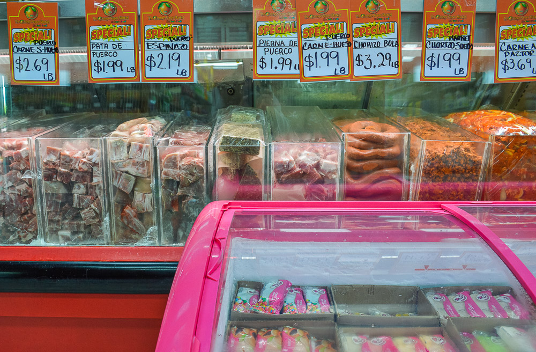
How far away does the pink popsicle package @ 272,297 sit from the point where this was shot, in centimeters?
Around 120 centimetres
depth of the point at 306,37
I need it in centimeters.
Around 149 centimetres
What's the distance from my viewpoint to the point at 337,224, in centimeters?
Around 131 centimetres
